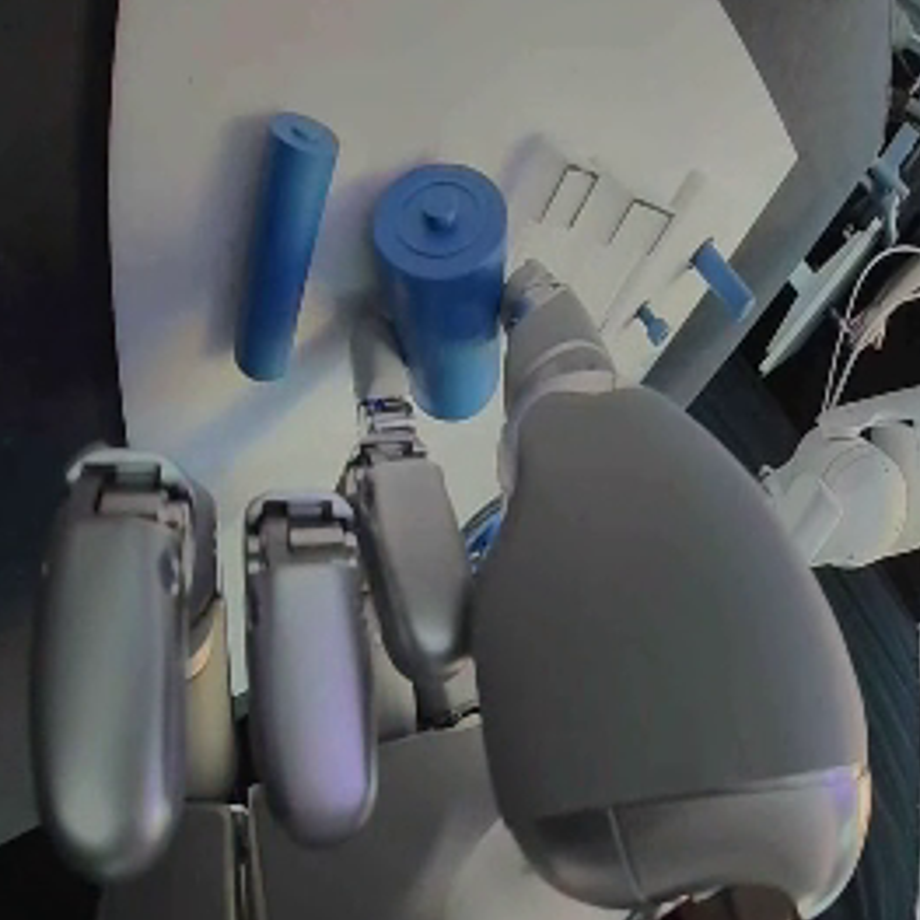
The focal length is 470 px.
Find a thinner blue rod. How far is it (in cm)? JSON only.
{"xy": [281, 239], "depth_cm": 8.2}
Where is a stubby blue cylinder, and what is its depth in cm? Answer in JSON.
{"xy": [442, 274], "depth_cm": 10.3}
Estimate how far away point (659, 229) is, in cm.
17.5
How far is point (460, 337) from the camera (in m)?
0.12
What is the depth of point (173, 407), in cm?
10.8
